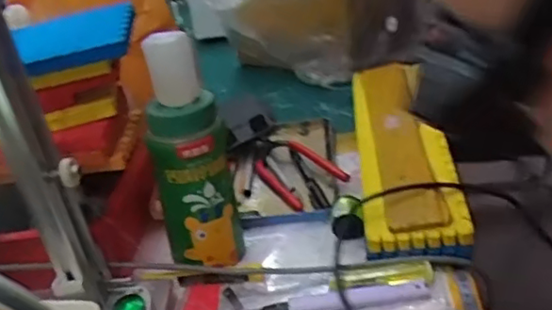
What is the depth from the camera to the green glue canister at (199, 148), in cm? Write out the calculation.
Opposite edges: (168, 31), (207, 266)
Physical size parallel to the image plane ~ 19.1 cm
Size in pixels = sqrt((207 - 168)**2 + (266 - 31)**2) = 238 px
Focal length ~ 610 px
Distance from the camera = focal length * physical size / size in pixels = 610 * 19.1 / 238 = 49.0 cm
